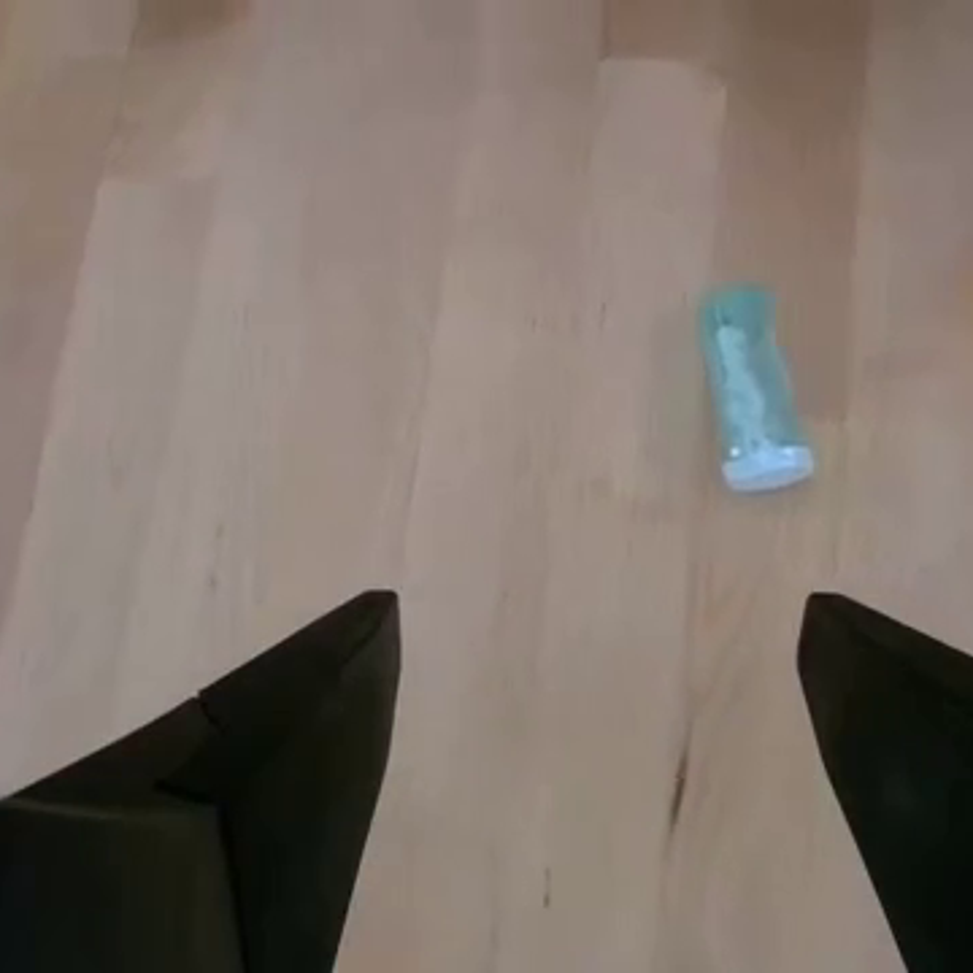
Lining my fingers up with the teal bottle at pixel x=752, y=393 takes a sideways move of 6.4 centimeters to the right.
